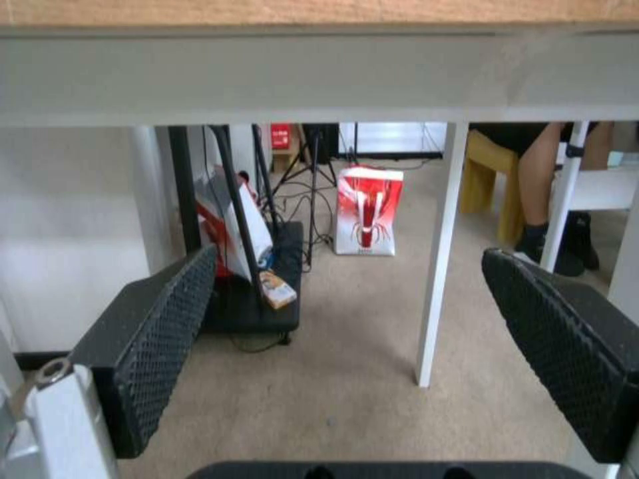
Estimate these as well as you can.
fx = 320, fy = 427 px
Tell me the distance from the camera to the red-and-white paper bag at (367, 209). approximately 1459 millimeters
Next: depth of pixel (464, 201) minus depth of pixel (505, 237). approximately 279 millimeters
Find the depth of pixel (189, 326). approximately 94 millimeters
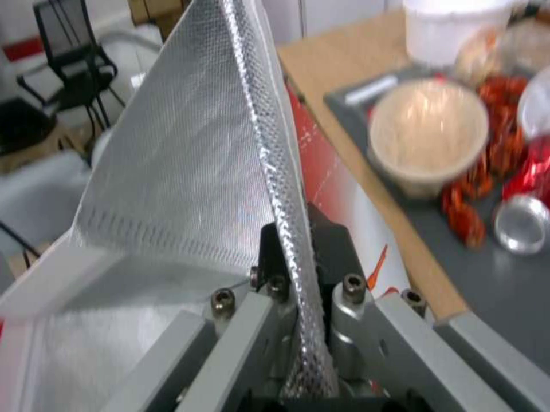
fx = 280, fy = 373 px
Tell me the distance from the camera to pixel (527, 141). approximately 390 millimeters
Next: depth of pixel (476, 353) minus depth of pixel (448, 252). approximately -259 millimeters
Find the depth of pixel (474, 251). approximately 321 millimeters
